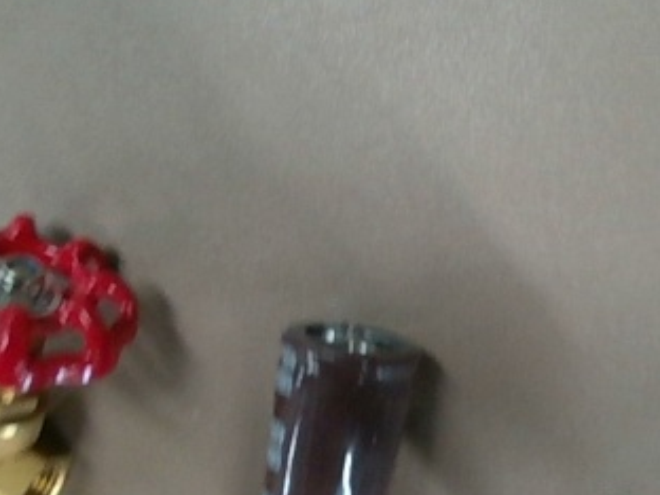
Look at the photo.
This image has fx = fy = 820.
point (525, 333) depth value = 180 millimeters
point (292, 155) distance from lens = 190 millimeters
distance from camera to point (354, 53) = 185 millimeters
